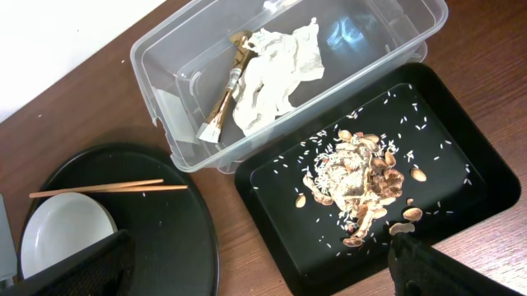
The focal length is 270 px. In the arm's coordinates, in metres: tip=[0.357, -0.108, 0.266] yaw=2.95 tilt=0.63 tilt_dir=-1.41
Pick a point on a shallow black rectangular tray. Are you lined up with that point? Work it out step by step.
Shallow black rectangular tray: pixel (323, 266)
Where the gripper would land if lowered vertically: (311, 204)
Gap right in the image ≈ 0.013 m
Gap up in the image ≈ -0.079 m
Image right, in the arm's axes = (cos(yaw), sin(yaw)) = (cos(2.95), sin(2.95)) = (-0.982, 0.190)
Image up, in the arm's axes = (-sin(yaw), cos(yaw)) = (-0.190, -0.982)
Move = gap right × image right + gap up × image up = 0.013 × (-0.982, 0.190) + (-0.079) × (-0.190, -0.982) = (0.002, 0.080) m
New position = tip + move = (0.357, -0.108) + (0.002, 0.080) = (0.359, -0.028) m
Length of the move = √(0.002² + 0.080²) = 0.080 m
Lined up (within 0.02 m)? 0.080 ≥ 0.02, so no
